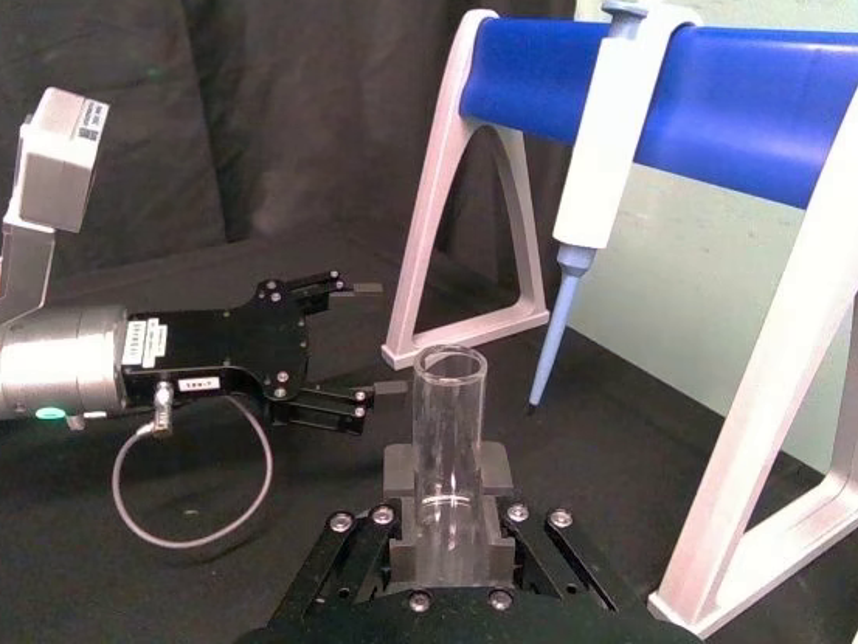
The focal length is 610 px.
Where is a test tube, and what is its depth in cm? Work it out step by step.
Location: (458, 500)
Edge pixels: (415, 465), (480, 465)
Apparent span = 480 - 415 = 65 px
Physical span ≈ 1.6 cm
Depth = focal length * physical span / apparent span = 610 * 1.6 / 65 = 15.0 cm
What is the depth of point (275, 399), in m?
0.316
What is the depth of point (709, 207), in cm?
73.5
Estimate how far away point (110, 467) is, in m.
0.408
